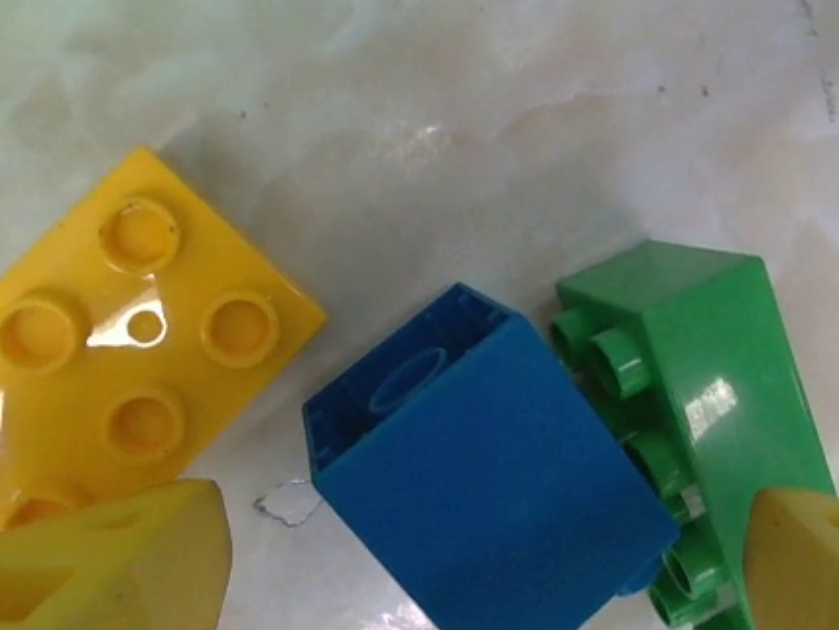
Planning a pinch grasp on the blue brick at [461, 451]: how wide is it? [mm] It measures about 31 mm.
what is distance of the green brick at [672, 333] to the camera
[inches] Its depth is about 3.9 in.
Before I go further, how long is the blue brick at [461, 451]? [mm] I'd put the blue brick at [461, 451] at 48 mm.
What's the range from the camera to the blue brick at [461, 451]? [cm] It's roughly 9.3 cm from the lens.
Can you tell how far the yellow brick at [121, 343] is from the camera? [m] About 0.093 m.
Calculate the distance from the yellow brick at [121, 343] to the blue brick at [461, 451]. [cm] The distance is about 4.3 cm.
